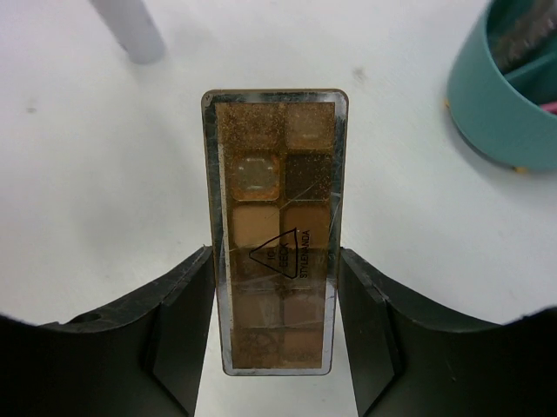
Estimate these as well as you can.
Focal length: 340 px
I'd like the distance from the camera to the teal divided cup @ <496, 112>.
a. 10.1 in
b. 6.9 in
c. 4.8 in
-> a
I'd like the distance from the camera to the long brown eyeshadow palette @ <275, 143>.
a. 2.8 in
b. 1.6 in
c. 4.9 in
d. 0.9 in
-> c
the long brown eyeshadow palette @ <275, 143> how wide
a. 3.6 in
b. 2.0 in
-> b
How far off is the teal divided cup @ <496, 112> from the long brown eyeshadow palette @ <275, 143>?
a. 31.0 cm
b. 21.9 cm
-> b
